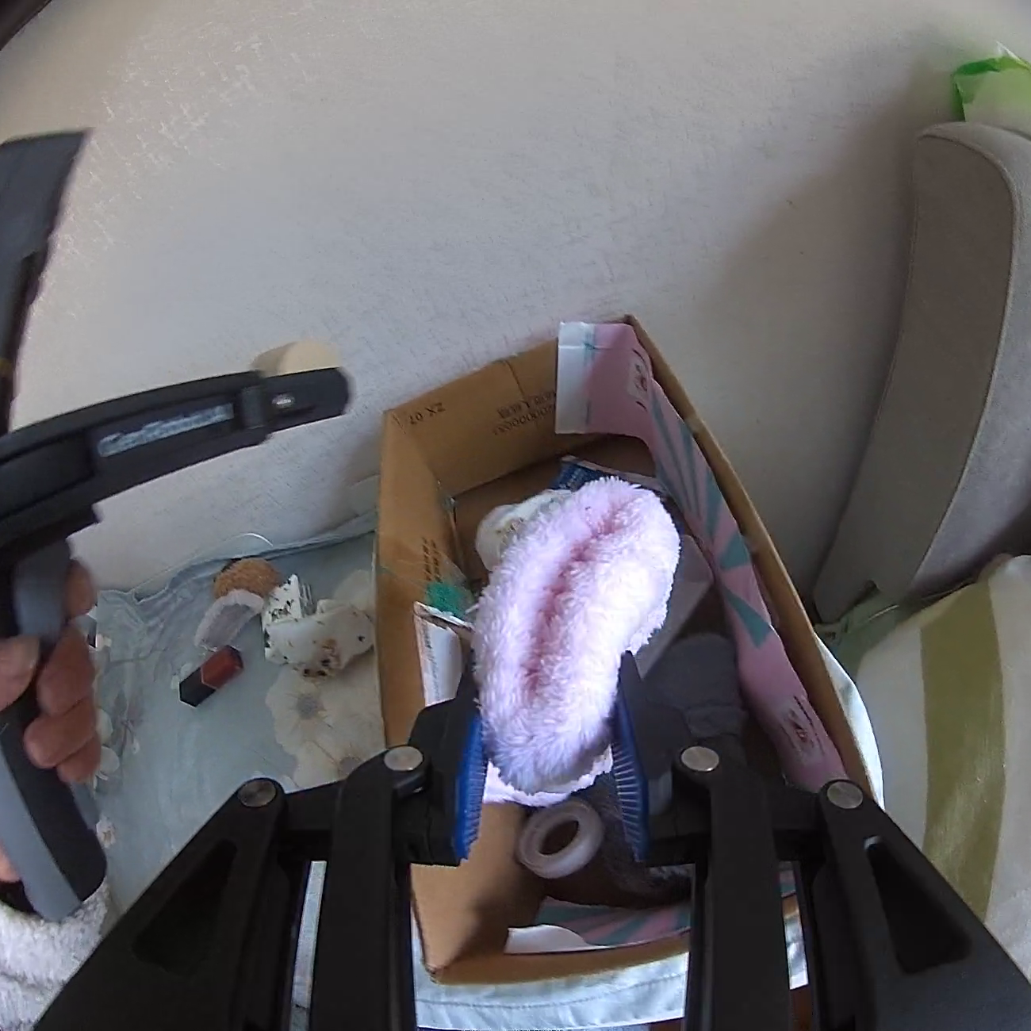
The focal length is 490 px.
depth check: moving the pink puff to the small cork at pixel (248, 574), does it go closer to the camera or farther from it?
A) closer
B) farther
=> B
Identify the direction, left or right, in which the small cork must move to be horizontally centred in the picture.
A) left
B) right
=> B
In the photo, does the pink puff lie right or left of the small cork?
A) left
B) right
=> B
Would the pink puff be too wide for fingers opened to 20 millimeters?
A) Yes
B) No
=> A
